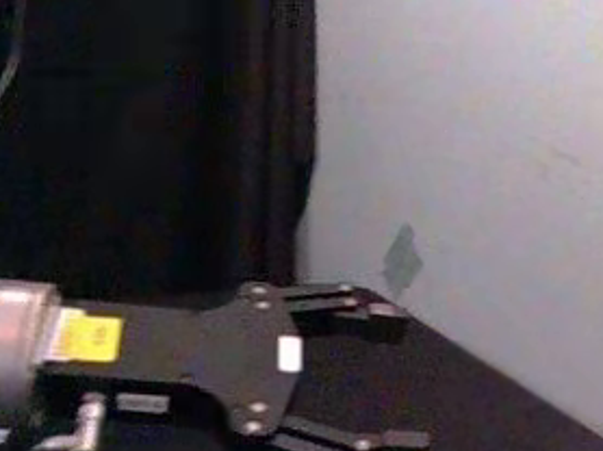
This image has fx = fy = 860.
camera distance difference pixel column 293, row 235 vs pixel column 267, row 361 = 674 millimeters
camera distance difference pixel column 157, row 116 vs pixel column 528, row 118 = 340 millimeters
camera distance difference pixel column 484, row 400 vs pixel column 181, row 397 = 283 millimeters
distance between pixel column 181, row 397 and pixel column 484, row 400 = 343 millimeters
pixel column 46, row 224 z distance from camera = 960 millimeters
